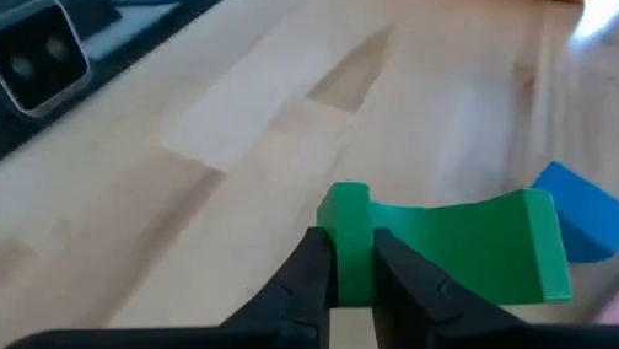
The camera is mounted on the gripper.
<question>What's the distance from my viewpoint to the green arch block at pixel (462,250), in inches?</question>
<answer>It's about 4.4 in away.</answer>
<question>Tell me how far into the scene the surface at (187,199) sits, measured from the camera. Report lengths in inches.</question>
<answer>It's about 6.9 in away.</answer>
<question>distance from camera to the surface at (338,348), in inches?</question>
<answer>Maybe 5.5 in.</answer>
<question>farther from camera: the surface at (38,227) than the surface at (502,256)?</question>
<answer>yes</answer>
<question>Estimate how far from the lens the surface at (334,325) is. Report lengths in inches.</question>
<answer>It's 5.7 in away.</answer>
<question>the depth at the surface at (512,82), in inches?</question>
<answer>The camera is 10.1 in from the surface at (512,82).</answer>
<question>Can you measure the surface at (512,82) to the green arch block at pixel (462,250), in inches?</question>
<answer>About 7.4 in apart.</answer>
